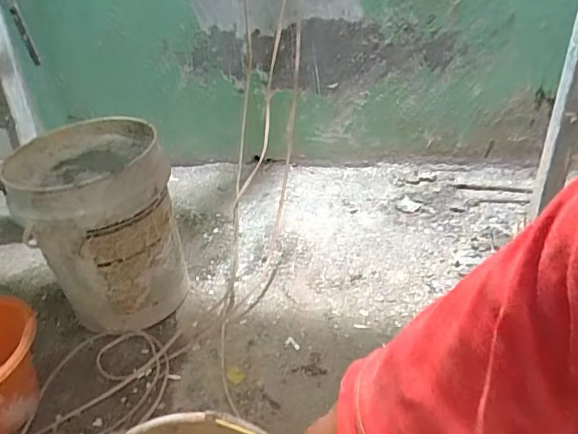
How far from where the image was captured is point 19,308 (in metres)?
0.908

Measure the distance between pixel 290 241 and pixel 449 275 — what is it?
1.288 feet

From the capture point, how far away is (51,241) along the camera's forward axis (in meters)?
0.889

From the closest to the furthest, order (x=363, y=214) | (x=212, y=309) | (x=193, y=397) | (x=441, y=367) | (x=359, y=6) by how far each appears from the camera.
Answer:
(x=441, y=367)
(x=193, y=397)
(x=212, y=309)
(x=359, y=6)
(x=363, y=214)

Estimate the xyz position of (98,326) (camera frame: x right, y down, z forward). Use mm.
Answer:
(-408, 234, 1062)

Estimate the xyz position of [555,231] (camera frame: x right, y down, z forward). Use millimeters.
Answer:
(108, 6, 210)

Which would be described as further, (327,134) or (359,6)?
(327,134)

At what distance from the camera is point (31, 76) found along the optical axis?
1558mm

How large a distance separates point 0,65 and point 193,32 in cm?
50.0

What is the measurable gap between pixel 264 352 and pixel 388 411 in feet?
2.525

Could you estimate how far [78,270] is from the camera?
3.068 ft

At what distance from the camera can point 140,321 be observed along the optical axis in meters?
1.034

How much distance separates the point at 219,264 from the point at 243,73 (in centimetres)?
58.5

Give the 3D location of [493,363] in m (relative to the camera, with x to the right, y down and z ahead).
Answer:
(0.083, 0.060, 0.209)

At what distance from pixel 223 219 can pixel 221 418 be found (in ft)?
2.569

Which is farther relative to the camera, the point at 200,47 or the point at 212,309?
the point at 200,47

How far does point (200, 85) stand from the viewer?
59.47 inches

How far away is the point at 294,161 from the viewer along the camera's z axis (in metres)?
1.559

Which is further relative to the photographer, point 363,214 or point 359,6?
point 363,214

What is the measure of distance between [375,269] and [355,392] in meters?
0.911

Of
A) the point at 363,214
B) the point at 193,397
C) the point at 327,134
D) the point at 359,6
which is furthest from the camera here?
the point at 327,134

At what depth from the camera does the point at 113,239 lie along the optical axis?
918 millimetres

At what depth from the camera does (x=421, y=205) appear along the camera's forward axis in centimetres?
133.5
